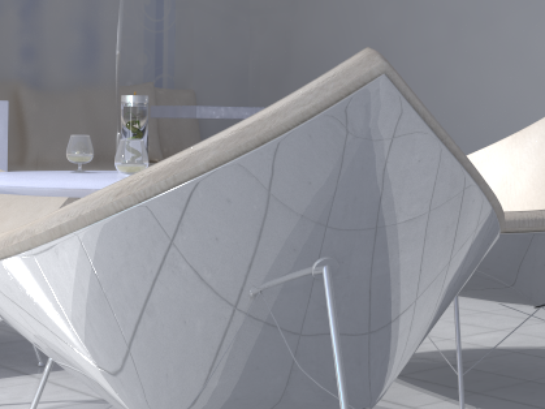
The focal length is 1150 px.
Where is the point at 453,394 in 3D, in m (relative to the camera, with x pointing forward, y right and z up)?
(2.92, 0.44, -0.46)

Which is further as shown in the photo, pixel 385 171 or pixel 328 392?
pixel 328 392

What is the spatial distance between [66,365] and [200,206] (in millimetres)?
385

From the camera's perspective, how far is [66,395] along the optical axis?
9.18 ft

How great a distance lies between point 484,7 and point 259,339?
17.1 feet

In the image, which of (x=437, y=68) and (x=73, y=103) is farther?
(x=437, y=68)

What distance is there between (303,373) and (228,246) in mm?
279

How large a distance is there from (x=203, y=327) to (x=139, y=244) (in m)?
0.17

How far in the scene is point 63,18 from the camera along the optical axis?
5.05 metres

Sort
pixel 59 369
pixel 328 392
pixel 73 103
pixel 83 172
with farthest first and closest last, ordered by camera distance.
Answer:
pixel 73 103, pixel 59 369, pixel 83 172, pixel 328 392

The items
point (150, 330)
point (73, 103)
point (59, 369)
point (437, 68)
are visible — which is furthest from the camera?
point (437, 68)

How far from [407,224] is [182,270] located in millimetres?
322

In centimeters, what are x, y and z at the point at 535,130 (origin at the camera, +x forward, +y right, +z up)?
(332, 74, 21)

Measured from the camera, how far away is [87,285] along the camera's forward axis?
155cm

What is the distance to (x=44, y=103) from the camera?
5167mm

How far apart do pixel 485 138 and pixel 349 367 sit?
497 cm

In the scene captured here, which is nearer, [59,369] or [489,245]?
[489,245]

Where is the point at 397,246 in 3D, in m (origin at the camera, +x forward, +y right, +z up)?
(1.64, 0.17, -0.06)

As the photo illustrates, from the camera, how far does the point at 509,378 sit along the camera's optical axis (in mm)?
3120

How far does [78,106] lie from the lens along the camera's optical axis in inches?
197

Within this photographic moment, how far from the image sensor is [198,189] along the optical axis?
147cm

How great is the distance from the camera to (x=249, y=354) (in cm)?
164

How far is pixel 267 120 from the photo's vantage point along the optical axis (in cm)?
145
